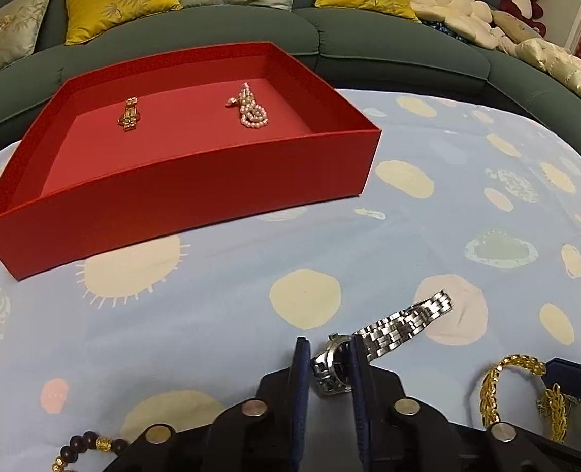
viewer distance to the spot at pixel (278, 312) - 144 mm
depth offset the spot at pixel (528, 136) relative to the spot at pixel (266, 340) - 224 mm
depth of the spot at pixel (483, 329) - 141 mm
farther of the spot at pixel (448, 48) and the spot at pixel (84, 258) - the spot at pixel (448, 48)
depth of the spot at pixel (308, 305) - 147 mm
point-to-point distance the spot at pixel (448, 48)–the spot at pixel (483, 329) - 1093 mm
